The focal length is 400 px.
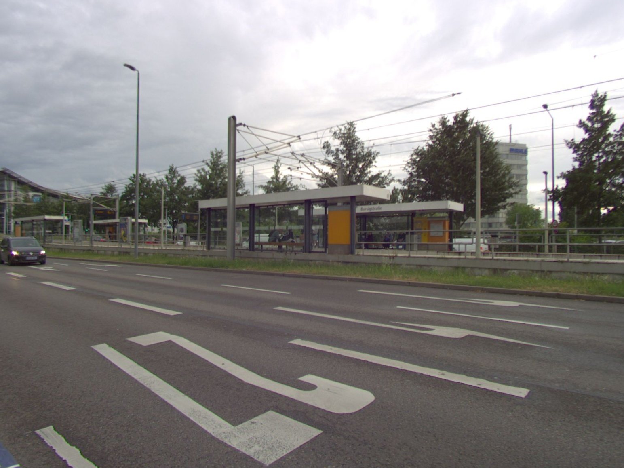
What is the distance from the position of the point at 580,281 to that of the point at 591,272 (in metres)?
0.93

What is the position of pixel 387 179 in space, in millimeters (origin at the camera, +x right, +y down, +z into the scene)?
(8188, -5766, 43967)

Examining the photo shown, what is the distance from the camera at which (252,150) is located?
2138 cm

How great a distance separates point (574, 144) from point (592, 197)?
4.64 m

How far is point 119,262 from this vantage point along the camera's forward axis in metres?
23.5

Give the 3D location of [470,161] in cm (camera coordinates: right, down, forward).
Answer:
(1337, -597, 3449)

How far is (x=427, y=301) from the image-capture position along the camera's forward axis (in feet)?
29.1

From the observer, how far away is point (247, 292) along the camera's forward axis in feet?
35.2

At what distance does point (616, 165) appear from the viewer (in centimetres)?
2918

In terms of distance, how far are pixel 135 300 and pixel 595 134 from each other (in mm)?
33199

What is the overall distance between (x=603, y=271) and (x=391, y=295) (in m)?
5.91

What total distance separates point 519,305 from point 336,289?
14.6ft

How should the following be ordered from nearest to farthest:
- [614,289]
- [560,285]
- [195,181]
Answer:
[614,289], [560,285], [195,181]

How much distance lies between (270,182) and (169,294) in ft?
143

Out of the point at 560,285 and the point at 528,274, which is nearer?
the point at 560,285

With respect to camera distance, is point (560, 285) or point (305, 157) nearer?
point (560, 285)

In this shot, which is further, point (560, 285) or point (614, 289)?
point (560, 285)

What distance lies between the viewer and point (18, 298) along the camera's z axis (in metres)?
10.1

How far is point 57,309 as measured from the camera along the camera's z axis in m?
8.34

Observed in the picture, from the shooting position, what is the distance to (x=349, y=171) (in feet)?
140

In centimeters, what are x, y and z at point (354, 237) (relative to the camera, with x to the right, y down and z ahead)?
(167, 12, 1604)

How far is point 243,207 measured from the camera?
2080 centimetres

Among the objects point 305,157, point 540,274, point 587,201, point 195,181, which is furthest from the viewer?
point 195,181
